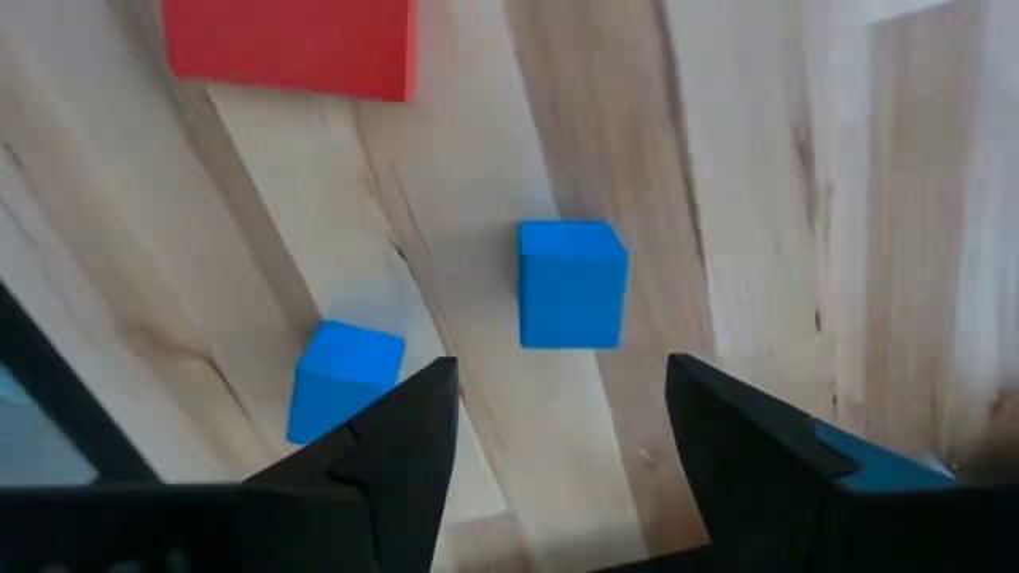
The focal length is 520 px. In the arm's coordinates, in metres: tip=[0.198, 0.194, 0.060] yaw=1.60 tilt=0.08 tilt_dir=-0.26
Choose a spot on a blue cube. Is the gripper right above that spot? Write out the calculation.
Blue cube: at (575, 257)
Going straight down, the gripper lands at: (560, 292)
Gap right in the picture ≈ 0.003 m
Gap up in the picture ≈ 0.010 m
Picture right, in the arm's axes = (cos(yaw), sin(yaw)) = (cos(1.60), sin(1.60)) = (-0.029, 1.000)
Picture up, in the arm's axes = (-sin(yaw), cos(yaw)) = (-1.000, -0.029)
Move = gap right × picture right + gap up × picture up = 0.003 × (-0.029, 1.000) + 0.010 × (-1.000, -0.029) = (-0.010, 0.003) m
New position = tip + move = (0.198, 0.194) + (-0.010, 0.003) = (0.188, 0.197) m
Length of the move = √((-0.010)² + 0.003²) = 0.010 m
Lined up (within 0.02 m)? 0.010 < 0.02, so yes
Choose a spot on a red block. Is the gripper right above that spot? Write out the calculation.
Red block: at (335, 46)
Going straight down, the gripper lands at: (560, 292)
Gap right in the picture ≈ -0.060 m
Gap up in the picture ≈ 0.064 m
Picture right, in the arm's axes = (cos(yaw), sin(yaw)) = (cos(1.60), sin(1.60)) = (-0.029, 1.000)
Picture up, in the arm's axes = (-sin(yaw), cos(yaw)) = (-1.000, -0.029)
Move = gap right × picture right + gap up × picture up = -0.060 × (-0.029, 1.000) + 0.064 × (-1.000, -0.029) = (-0.062, -0.062) m
New position = tip + move = (0.198, 0.194) + (-0.062, -0.062) = (0.136, 0.132) m
Length of the move = √((-0.062)² + (-0.062)²) = 0.088 m
Lined up (within 0.02 m)? 0.088 ≥ 0.02, so no
